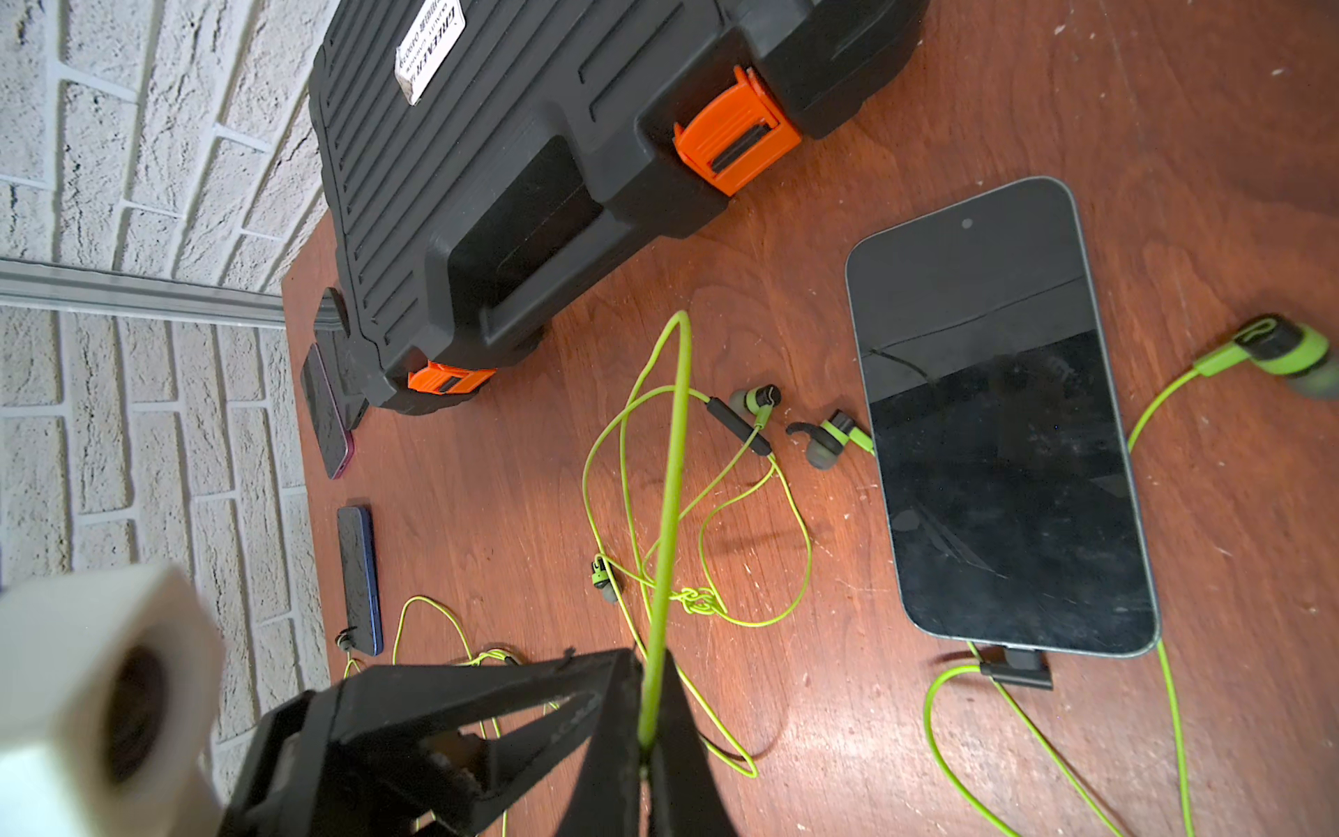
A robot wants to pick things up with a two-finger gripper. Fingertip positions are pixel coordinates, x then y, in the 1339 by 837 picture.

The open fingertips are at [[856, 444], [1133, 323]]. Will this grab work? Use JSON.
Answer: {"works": false, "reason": "blocked"}

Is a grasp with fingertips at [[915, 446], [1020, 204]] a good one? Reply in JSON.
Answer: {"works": false, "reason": "too_narrow"}

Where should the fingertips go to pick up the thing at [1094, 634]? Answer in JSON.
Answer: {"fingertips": [[865, 497], [1158, 416]]}

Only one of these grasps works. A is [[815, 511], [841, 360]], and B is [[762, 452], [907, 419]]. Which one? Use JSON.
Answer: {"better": "A", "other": "slips"}

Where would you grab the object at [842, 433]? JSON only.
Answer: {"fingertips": [[818, 388], [841, 493]]}

